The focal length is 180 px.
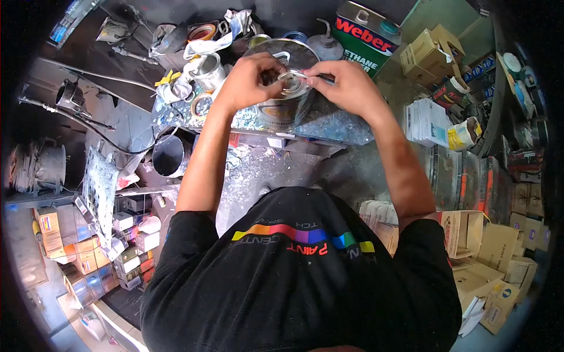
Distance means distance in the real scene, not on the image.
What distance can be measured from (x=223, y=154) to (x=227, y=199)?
1.168m

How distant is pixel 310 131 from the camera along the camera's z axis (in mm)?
501

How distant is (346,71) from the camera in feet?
0.679

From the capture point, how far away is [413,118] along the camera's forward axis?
48.53 inches

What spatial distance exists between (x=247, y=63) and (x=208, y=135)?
0.141 metres

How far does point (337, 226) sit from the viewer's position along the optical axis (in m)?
0.281

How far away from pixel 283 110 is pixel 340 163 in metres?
1.130

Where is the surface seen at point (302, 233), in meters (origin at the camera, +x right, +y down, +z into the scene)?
(0.033, 0.078, 0.274)

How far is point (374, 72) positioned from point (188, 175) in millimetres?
534

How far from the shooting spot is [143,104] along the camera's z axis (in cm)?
59.0

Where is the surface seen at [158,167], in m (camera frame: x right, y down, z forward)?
(-0.860, -0.118, 1.057)

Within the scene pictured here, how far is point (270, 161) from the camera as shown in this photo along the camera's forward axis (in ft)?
4.628

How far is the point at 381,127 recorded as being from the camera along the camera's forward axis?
222 mm

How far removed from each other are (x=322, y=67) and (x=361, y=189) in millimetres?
1338

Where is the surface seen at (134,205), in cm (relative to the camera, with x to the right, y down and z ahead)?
(-128.4, 18.1, 118.9)

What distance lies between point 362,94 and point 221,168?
0.920ft

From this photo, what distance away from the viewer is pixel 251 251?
22.3cm

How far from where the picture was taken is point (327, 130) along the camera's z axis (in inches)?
19.73
